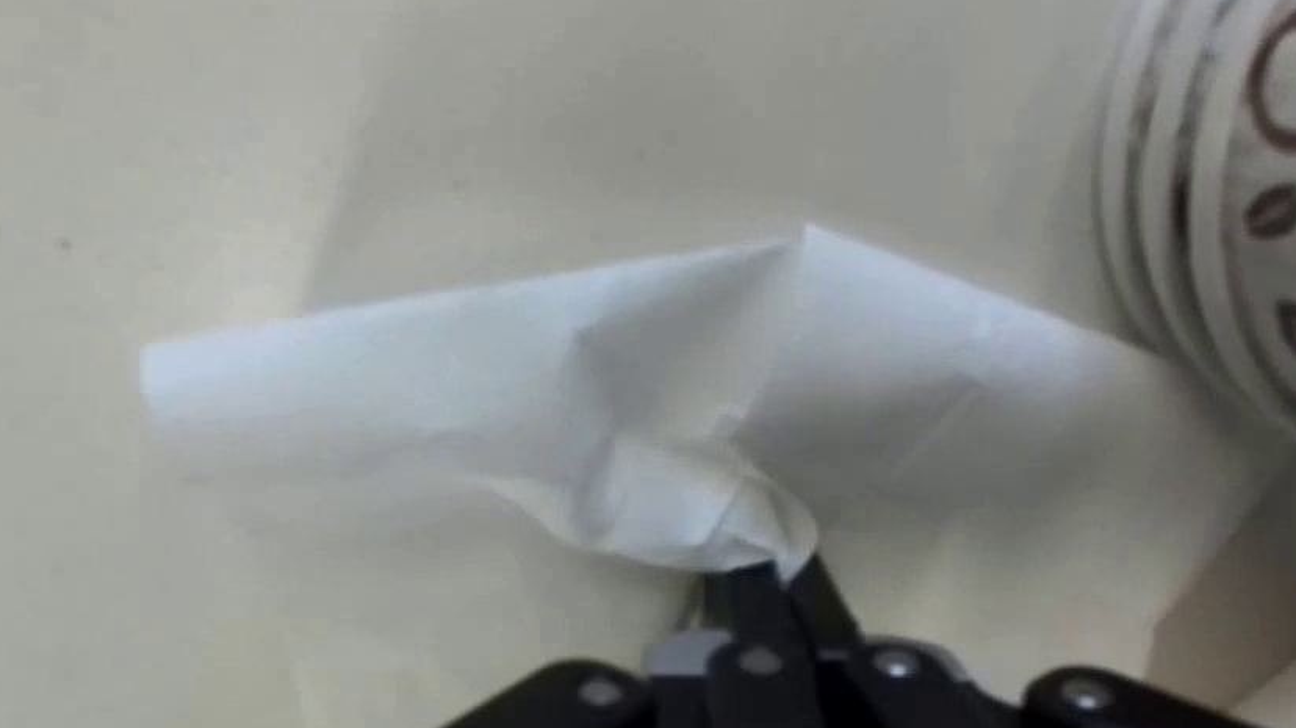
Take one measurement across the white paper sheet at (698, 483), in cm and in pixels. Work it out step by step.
True size ≈ 13.0 cm
Opposite edges: (289, 530), (1227, 423)
Size in pixels = √((1227 − 289)² + (530 − 423)²) = 944 px
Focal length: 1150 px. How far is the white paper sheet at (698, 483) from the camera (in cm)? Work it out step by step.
Distance from the camera = focal length × true size ÷ size in pixels = 1150 × 13.0 ÷ 944 = 15.8 cm
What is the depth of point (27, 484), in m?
0.153
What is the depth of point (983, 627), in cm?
17.3
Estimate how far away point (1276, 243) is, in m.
0.124
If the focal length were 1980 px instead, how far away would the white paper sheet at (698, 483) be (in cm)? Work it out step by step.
Distance from the camera = focal length × true size ÷ size in pixels = 1980 × 13.0 ÷ 944 = 27.3 cm
